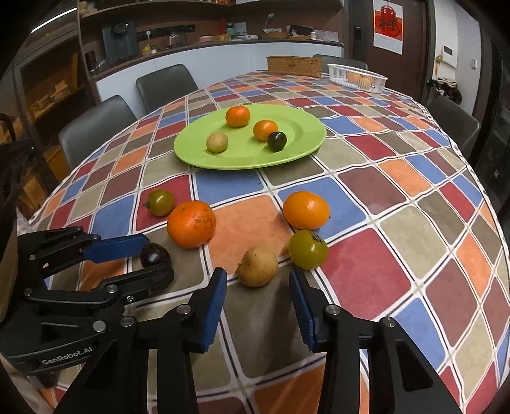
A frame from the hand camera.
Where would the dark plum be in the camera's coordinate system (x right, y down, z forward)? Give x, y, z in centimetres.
[-7.6, 2.6, 13.0]
